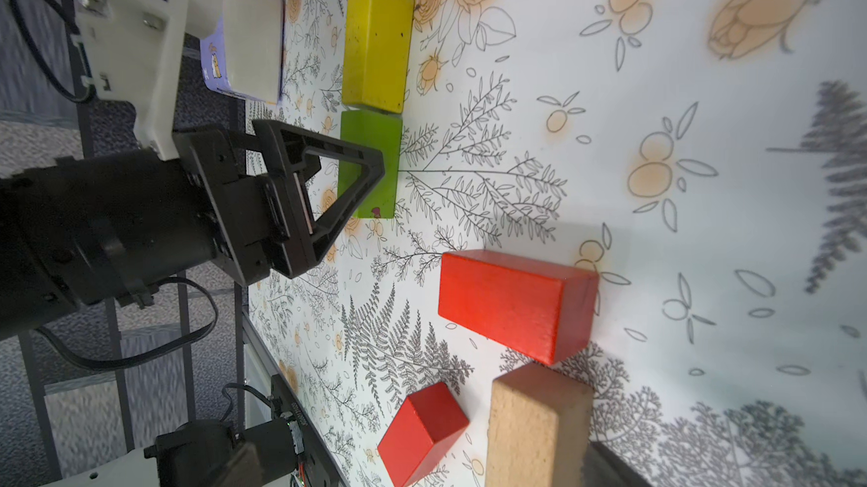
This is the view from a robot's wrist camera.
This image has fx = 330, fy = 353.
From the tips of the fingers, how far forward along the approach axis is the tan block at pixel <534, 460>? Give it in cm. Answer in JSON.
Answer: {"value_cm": 2.0}
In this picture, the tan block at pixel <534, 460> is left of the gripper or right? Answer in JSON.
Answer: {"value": "right"}
